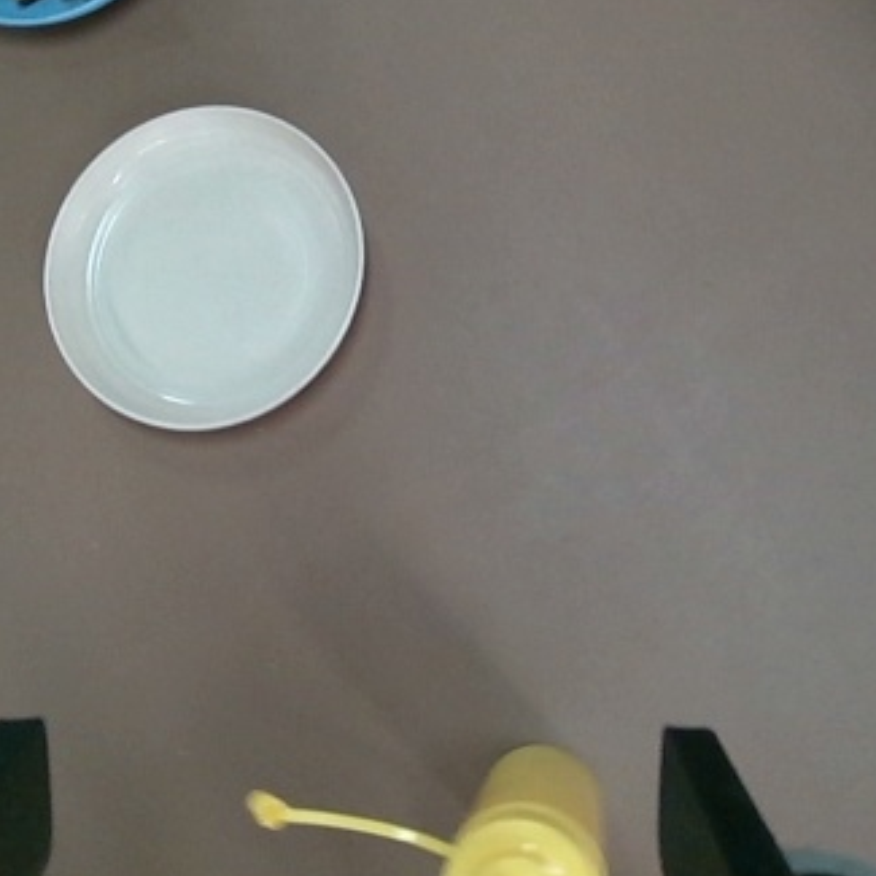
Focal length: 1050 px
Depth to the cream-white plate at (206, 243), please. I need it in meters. 0.641 meters.
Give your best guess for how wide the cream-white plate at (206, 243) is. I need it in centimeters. 19.8 centimeters.
